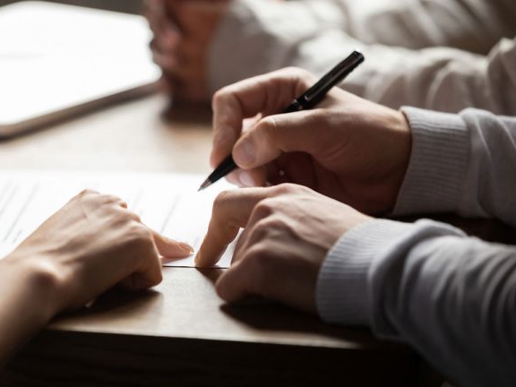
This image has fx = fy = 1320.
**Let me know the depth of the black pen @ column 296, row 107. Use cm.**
Estimated at 82.6 cm.

